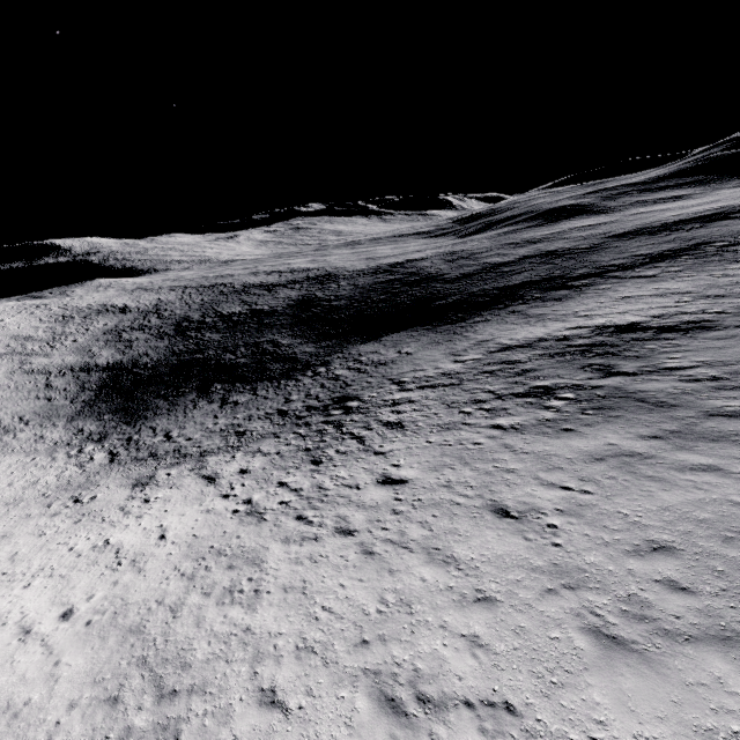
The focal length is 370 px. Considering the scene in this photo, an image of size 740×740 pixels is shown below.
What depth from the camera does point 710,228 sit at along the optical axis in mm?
40812

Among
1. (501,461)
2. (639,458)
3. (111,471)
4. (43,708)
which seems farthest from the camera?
(111,471)

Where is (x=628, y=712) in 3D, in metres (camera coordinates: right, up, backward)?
(3.90, -5.18, -5.59)

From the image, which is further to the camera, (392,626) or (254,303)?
(254,303)

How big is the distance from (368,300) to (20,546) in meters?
46.9

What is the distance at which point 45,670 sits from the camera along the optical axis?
30.1 feet

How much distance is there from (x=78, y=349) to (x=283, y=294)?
115ft

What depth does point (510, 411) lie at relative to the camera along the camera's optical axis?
697 inches

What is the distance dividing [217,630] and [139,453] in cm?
2616

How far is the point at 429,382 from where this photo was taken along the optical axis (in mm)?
25859

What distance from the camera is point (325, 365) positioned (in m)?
39.5

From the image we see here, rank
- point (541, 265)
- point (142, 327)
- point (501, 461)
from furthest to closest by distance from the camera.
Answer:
point (142, 327) > point (541, 265) > point (501, 461)

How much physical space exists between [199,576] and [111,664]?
308 centimetres

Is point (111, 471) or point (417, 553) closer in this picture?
point (417, 553)

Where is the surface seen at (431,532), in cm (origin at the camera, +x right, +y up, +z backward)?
(183, -481, -1095)

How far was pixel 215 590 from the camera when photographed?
35.9 feet

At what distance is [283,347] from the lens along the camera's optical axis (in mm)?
48781

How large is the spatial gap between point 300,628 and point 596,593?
21.6ft

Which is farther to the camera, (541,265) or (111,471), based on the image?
(541,265)

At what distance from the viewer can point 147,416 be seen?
39250 millimetres

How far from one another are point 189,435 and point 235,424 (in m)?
4.47

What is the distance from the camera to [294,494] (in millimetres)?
16094

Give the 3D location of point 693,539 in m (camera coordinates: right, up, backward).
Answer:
(7.26, -3.81, -8.31)
